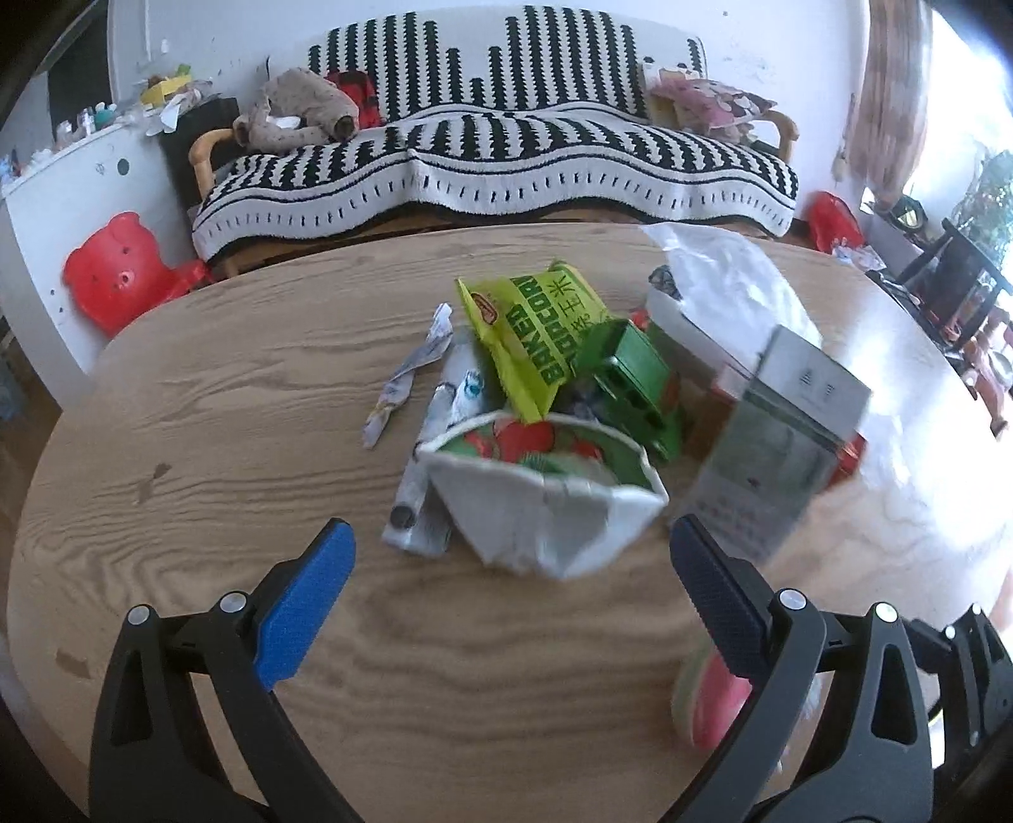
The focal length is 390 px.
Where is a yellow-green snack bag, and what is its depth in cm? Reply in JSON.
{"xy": [539, 335], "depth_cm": 17.7}
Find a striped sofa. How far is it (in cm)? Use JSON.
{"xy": [506, 158], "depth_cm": 70.9}
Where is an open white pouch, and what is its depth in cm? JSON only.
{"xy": [551, 499], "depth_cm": 12.3}
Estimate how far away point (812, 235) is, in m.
1.52
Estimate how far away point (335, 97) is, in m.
0.75
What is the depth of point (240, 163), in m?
0.73
